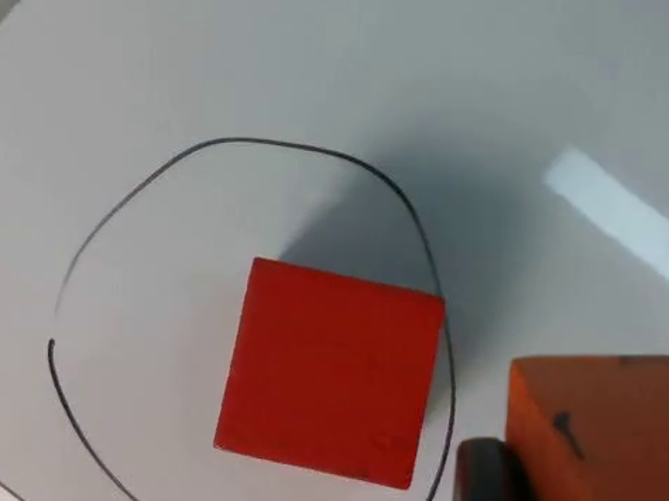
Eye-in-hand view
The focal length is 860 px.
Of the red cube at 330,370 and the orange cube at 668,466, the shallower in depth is the orange cube.
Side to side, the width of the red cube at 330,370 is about 50 millimetres.
